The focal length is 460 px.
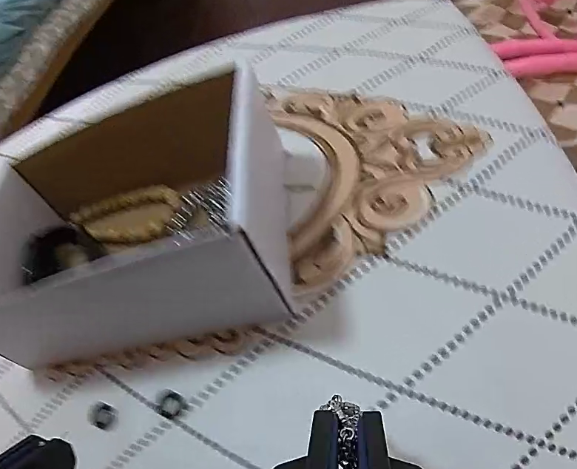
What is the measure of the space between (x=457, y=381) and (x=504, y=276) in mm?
56

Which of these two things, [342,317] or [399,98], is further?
[399,98]

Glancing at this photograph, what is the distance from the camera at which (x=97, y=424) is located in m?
0.21

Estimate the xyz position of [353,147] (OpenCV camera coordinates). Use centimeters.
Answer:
(3.9, -5.3, 27.3)

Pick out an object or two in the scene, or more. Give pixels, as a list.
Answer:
- thin silver chain (346,420)

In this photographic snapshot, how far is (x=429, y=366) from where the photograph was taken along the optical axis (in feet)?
0.59

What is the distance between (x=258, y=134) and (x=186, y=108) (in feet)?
0.21

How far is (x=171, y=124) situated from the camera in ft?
0.86

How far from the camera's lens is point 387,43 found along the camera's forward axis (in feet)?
1.12

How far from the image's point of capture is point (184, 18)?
5.664ft

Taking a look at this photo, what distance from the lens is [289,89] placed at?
33.2 centimetres

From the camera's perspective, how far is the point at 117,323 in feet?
0.68

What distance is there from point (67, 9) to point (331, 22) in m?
0.85

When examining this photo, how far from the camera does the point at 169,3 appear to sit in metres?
1.94

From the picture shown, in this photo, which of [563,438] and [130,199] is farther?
[130,199]

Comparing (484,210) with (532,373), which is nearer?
(532,373)

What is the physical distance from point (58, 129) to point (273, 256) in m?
0.36

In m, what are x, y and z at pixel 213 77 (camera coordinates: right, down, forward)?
(-0.043, -0.088, 0.241)
